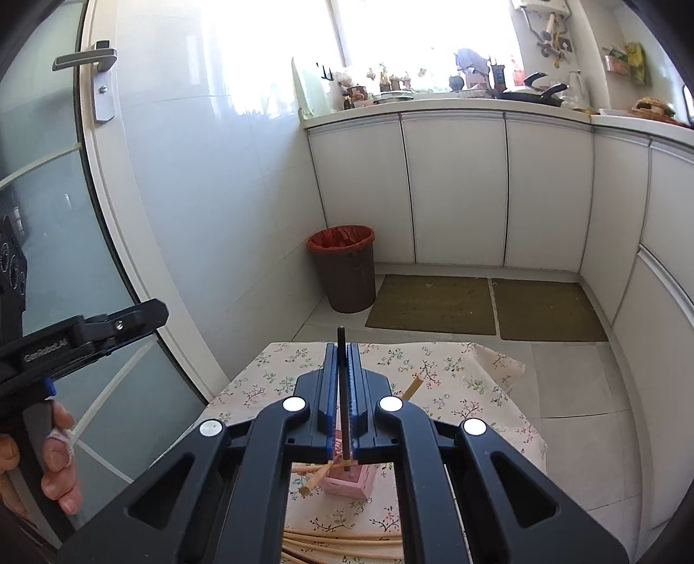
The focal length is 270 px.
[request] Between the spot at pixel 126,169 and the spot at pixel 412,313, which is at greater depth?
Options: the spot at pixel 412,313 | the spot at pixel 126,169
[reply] the spot at pixel 412,313
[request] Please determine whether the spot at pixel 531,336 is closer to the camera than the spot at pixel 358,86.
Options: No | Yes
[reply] Yes
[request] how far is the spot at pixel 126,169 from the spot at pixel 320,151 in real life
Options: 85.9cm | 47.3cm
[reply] 85.9cm
